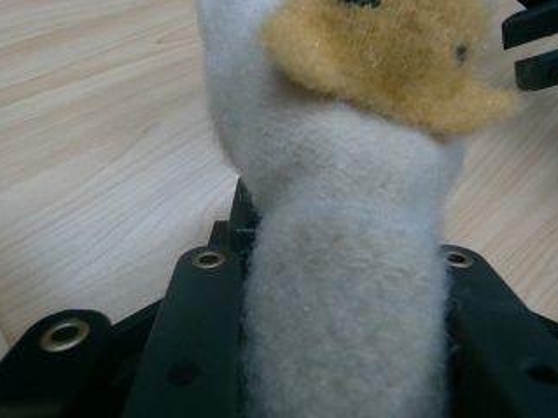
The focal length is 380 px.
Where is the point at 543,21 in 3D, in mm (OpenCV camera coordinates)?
(190, -135, 268)

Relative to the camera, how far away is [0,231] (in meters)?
0.199

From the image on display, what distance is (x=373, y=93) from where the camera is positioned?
0.249ft

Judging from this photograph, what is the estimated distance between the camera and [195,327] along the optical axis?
0.205 ft

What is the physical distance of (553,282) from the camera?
0.256 meters

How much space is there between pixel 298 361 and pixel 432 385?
23 mm

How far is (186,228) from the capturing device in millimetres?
221

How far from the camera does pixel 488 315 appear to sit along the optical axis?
2.57 inches

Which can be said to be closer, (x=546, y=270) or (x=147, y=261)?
(x=147, y=261)

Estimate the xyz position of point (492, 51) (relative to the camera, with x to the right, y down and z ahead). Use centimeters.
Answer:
(20.4, -15.0, 35.7)

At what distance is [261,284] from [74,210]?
181 mm

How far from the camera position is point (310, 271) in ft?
0.215

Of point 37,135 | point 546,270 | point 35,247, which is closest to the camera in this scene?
point 35,247

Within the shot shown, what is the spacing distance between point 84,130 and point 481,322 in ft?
0.790

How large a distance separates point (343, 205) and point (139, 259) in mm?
166

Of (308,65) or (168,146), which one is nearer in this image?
(308,65)

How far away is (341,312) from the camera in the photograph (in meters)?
0.062
